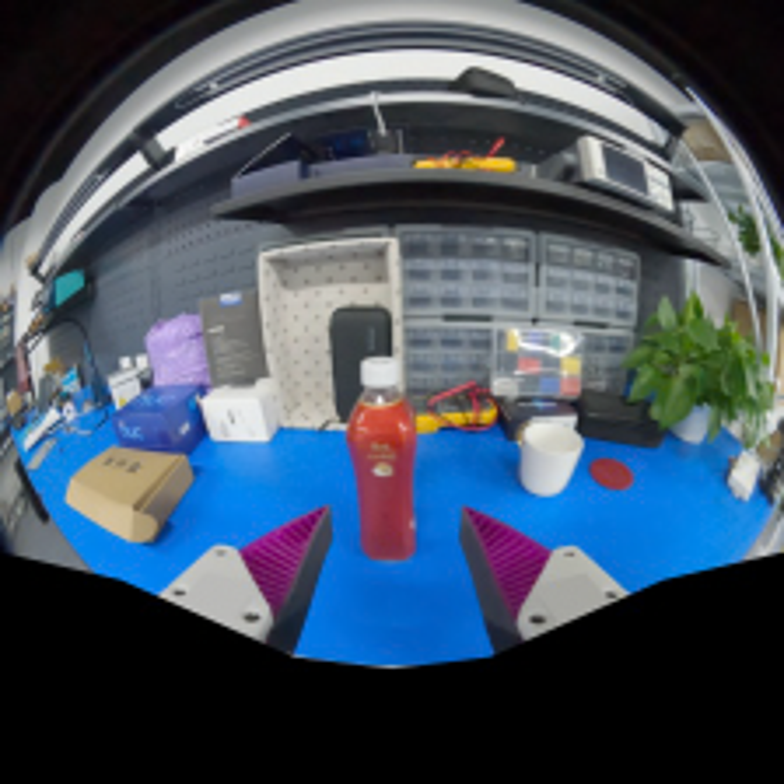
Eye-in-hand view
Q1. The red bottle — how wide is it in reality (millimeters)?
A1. 54 millimetres.

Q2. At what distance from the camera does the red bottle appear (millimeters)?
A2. 243 millimetres.

